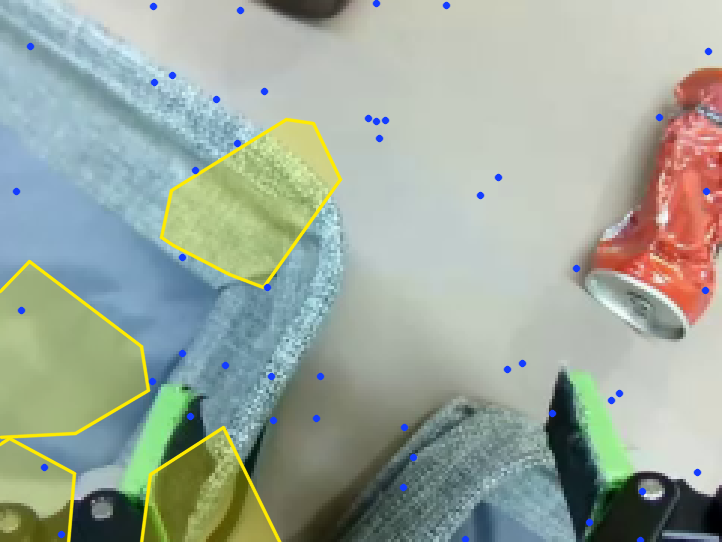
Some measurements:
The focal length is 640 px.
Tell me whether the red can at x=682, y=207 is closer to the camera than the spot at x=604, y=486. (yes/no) no
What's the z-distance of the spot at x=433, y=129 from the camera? approx. 10.8 inches
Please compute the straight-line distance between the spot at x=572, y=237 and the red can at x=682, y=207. approx. 2.1 inches
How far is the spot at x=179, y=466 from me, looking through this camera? approx. 4.6 inches
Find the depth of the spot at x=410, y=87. approx. 10.8 inches
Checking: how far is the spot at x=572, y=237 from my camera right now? approx. 11.0 inches
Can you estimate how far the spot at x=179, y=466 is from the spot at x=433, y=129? approx. 7.8 inches
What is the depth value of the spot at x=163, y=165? approx. 9.3 inches
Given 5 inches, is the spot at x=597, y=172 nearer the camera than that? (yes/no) no
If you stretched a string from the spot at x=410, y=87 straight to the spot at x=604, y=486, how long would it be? approx. 8.3 inches
